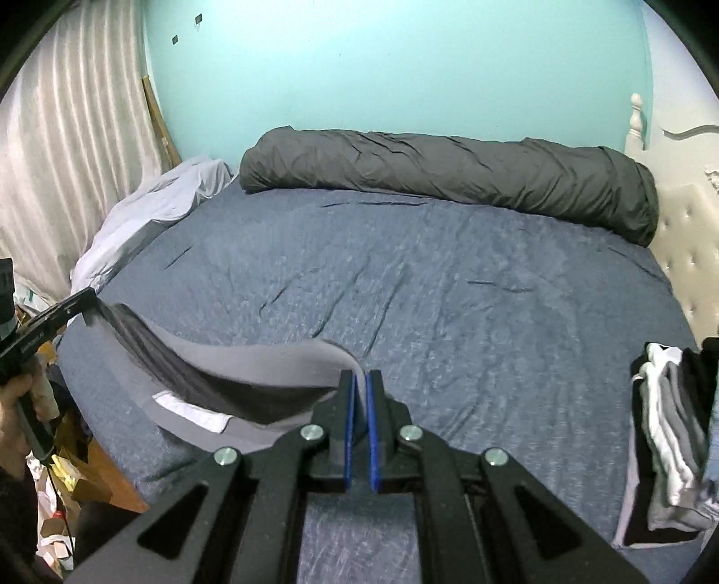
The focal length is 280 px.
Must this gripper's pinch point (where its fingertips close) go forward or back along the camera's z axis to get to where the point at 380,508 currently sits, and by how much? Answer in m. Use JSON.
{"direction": "forward", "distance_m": 0.163}

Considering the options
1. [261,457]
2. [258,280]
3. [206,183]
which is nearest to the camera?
[261,457]

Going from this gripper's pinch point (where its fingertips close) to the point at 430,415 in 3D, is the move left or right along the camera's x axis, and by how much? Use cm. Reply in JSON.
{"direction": "right", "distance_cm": 10.8}

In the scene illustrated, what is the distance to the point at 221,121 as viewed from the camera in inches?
47.78

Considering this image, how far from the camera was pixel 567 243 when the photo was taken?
62.3 centimetres

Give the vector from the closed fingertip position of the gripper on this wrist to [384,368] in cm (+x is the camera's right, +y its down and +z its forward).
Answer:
(4.0, 6.9, 32.7)

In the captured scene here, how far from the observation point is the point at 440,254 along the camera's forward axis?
65.8 centimetres

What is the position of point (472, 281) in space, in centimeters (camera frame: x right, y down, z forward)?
(25.2, -5.7, 57.8)

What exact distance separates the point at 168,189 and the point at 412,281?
140.8 centimetres

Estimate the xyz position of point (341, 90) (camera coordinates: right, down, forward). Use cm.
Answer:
(-8.4, -96.7, 94.7)

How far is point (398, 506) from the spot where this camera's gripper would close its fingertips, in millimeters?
286

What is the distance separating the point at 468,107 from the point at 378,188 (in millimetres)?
535

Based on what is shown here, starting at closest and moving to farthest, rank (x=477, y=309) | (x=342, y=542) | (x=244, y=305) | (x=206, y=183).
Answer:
(x=342, y=542) → (x=477, y=309) → (x=244, y=305) → (x=206, y=183)

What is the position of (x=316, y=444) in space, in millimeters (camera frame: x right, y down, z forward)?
(-13, 41, 73)

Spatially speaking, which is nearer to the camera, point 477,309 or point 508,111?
point 477,309

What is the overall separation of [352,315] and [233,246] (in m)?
0.509

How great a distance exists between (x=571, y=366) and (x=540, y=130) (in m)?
0.950

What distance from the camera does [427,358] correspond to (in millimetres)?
459

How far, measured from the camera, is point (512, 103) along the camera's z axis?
28.63 inches

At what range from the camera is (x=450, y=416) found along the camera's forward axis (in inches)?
15.07

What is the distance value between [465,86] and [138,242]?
149.6 cm

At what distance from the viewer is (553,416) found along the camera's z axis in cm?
33.6

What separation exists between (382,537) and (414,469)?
318 mm

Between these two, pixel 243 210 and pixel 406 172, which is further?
pixel 243 210

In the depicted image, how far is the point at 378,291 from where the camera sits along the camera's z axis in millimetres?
588

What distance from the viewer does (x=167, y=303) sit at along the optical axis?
24.79 inches

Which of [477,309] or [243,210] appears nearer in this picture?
[477,309]
